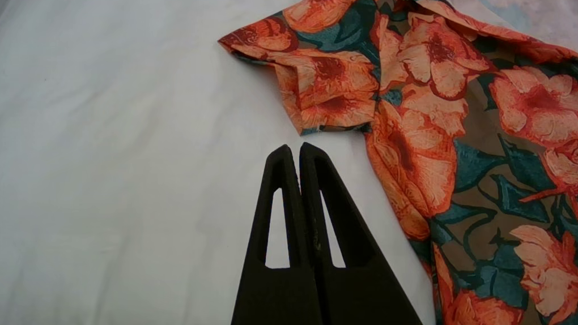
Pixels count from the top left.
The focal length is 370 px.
The camera sees the surface at (205, 265) at a depth of 0.272m.
The camera is separated from the surface at (518, 69) by 0.379m.
The distance between the lens and the surface at (229, 29) is 0.383m.
